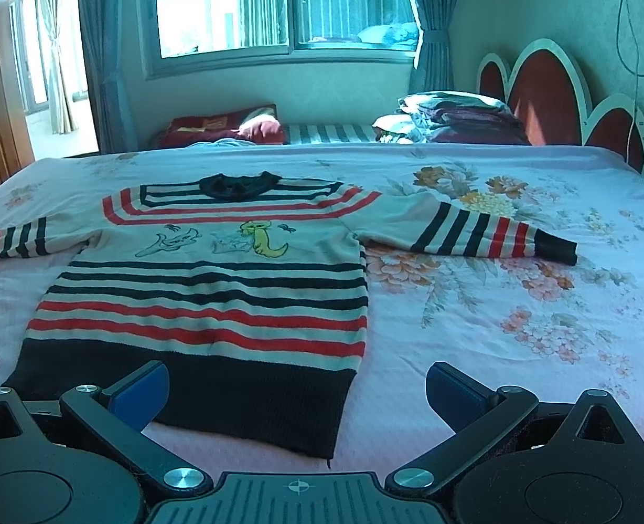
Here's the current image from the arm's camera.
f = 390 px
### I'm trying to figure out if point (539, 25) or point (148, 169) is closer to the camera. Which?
Point (148, 169).

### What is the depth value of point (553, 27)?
4.6 feet.

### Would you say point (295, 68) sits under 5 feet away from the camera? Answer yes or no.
No.

